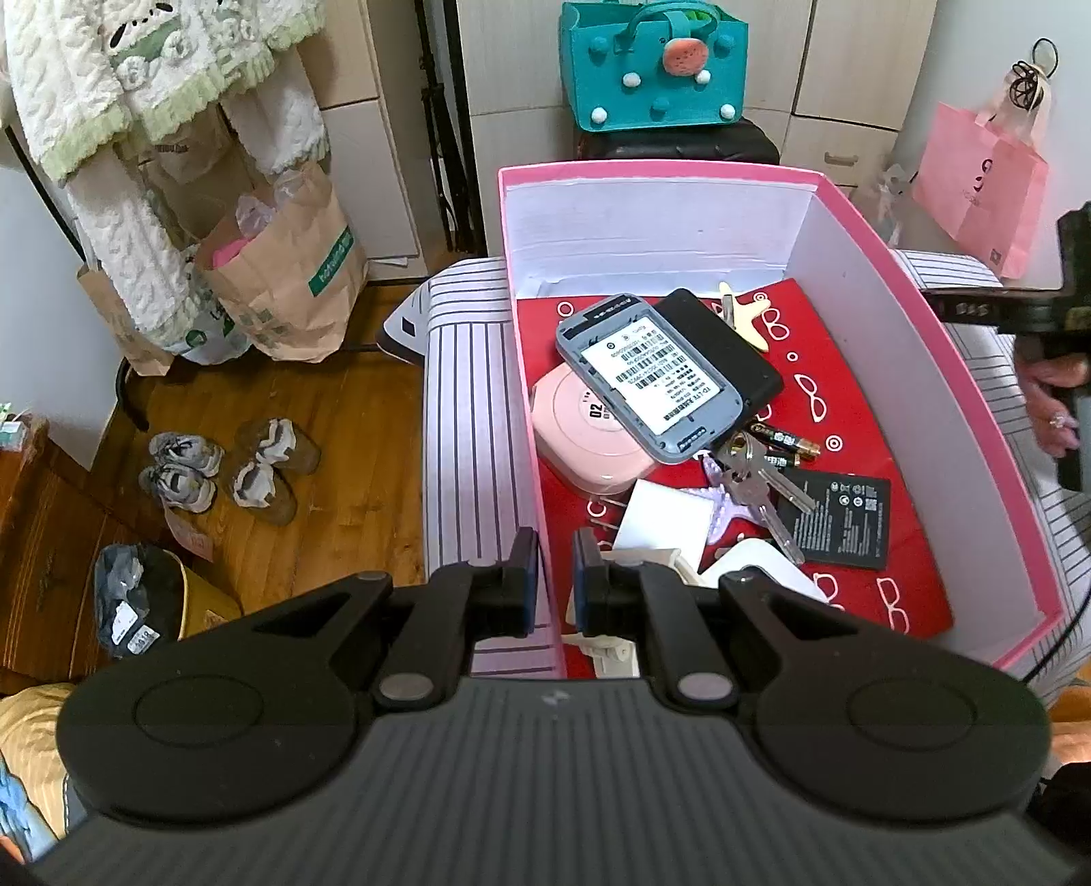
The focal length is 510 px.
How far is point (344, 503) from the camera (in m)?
0.995
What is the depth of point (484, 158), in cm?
93.1
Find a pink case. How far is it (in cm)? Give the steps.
Pixel: (596, 456)
Opposite edges: (534, 388), (625, 489)
Apparent size = √((625 − 534)² + (489 − 388)²) = 136 px
Actual size ≈ 7.0 cm
Depth = focal length × actual size ÷ apparent size = 510 × 7.0 ÷ 136 = 26.2 cm
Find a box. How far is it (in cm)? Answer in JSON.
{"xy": [600, 225], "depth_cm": 29.2}
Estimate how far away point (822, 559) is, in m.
0.216
